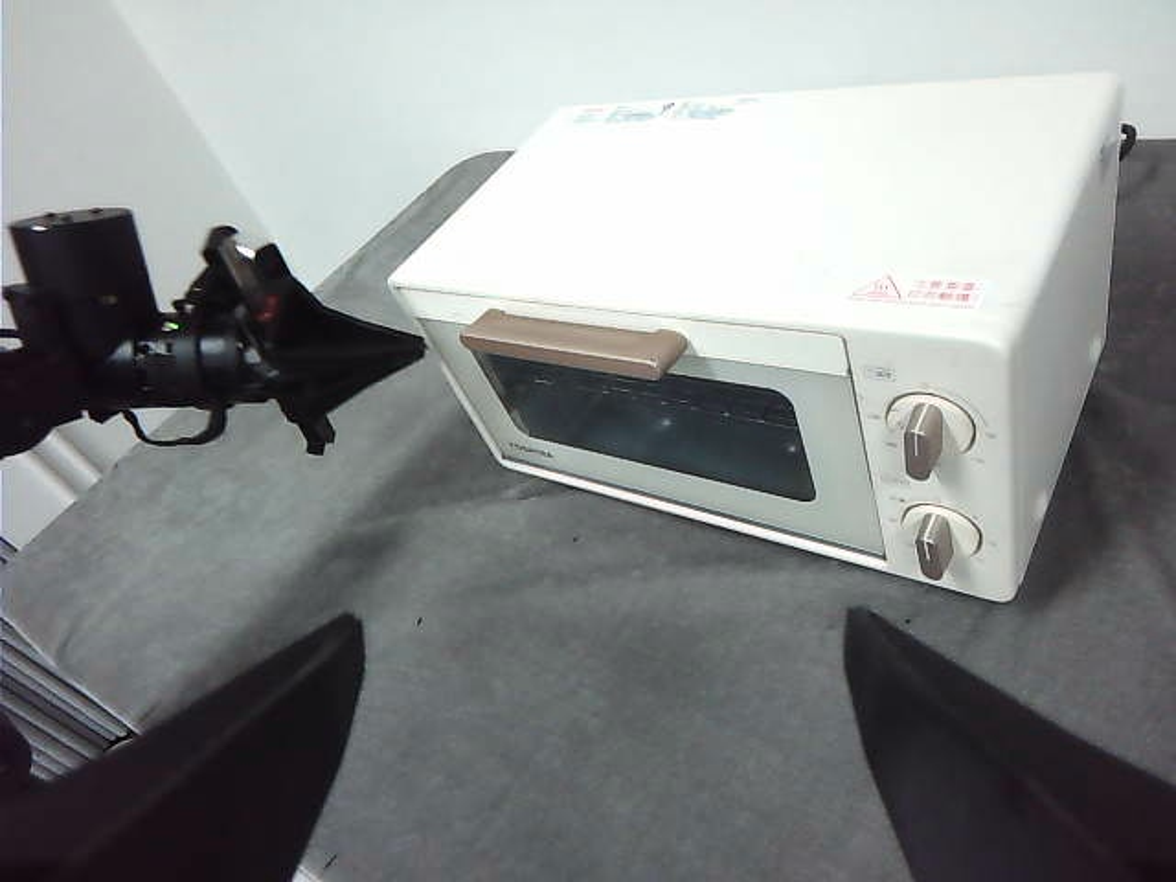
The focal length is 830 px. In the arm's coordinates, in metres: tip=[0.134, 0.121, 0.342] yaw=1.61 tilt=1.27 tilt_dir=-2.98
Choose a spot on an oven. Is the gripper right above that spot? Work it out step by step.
Oven: pixel (772, 204)
Where the gripper would land: below the image
Offset right in the image ≈ 0.053 m
Offset up in the image ≈ 0.331 m
Image right, in the arm's axes = (cos(yaw), sin(yaw)) = (cos(1.61), sin(1.61)) = (-0.039, 0.999)
Image up, in the arm's axes = (-sin(yaw), cos(yaw)) = (-0.999, -0.039)
Move = offset right × image right + offset up × image up = 0.053 × (-0.039, 0.999) + 0.331 × (-0.999, -0.039) = (-0.333, 0.040) m
Goal = tip + move = (0.134, 0.121) + (-0.333, 0.040) = (-0.199, 0.161) m
Distance to move = √((-0.333)² + 0.040²) = 0.335 m
Lined up (within 0.02 m)? 0.335 ≥ 0.02, so no
